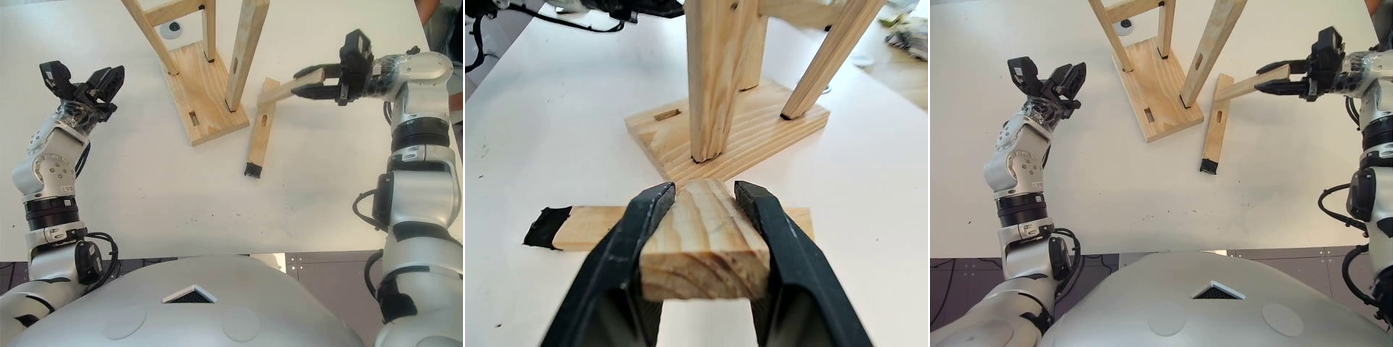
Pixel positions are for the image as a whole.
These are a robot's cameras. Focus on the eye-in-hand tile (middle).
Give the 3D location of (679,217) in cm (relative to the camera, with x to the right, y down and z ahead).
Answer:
(-0.8, 1.3, 7.6)

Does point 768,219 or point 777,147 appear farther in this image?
point 777,147

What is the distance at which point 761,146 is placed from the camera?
24.0cm

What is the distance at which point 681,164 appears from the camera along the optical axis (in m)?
0.216

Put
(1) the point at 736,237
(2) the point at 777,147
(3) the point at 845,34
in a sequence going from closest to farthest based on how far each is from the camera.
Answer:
1. (1) the point at 736,237
2. (3) the point at 845,34
3. (2) the point at 777,147

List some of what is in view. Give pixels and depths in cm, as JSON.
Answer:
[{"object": "crossbar", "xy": [704, 242], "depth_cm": 6.2}]

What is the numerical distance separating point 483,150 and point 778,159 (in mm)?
357

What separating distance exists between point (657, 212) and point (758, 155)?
188 mm

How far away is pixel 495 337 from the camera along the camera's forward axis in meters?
0.148

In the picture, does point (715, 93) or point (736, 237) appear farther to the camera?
point (715, 93)

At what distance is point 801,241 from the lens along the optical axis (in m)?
0.061

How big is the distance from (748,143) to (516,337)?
249 mm

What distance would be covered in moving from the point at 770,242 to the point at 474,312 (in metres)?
0.224

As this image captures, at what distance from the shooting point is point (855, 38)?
196 mm

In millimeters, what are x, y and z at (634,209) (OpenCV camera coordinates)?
(-22, 10, 72)

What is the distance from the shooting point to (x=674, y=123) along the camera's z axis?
0.860 ft

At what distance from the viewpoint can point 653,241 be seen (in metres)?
0.064

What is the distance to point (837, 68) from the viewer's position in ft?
0.728
